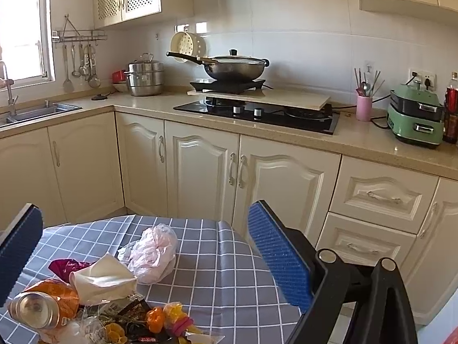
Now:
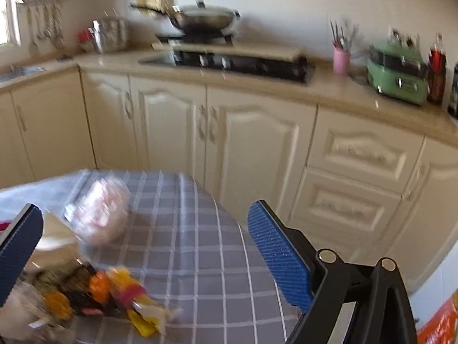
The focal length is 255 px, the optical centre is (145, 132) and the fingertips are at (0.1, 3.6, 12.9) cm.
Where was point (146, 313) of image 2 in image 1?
[195, 340]
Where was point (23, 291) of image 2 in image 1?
[89, 324]
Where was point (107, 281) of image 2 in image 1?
[163, 314]
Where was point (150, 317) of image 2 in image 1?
[198, 343]
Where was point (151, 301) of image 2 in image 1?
[198, 330]
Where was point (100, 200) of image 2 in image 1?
[152, 244]
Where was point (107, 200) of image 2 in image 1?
[158, 244]
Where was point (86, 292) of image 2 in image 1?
[142, 323]
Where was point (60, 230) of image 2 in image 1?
[119, 271]
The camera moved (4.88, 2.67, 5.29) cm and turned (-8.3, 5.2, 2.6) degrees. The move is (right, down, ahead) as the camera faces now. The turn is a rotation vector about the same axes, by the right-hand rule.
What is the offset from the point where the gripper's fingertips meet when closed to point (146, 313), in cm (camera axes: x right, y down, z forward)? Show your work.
In image 1: (195, 340)
Lens distortion: too large to triangulate
Depth by eye ≈ 21.8 cm
Right of the camera ≈ 0.1 cm
Down from the camera ≈ 18.9 cm
Offset = (right, down, depth) − fingertips = (0.1, 18.9, 21.8) − (0.1, 3.6, 12.9) = (0.0, 15.3, 8.9) cm
Between the fingers? no
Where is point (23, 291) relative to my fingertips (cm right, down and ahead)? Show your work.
In image 1: (89, 324)
Lens distortion: too large to triangulate
Depth by eye ≈ 21.7 cm
Right of the camera ≈ -13.5 cm
Down from the camera ≈ 17.6 cm
Offset = (right, down, depth) − fingertips = (-13.5, 17.6, 21.7) − (0.1, 3.6, 12.9) = (-13.6, 14.0, 8.8) cm
Between the fingers? no
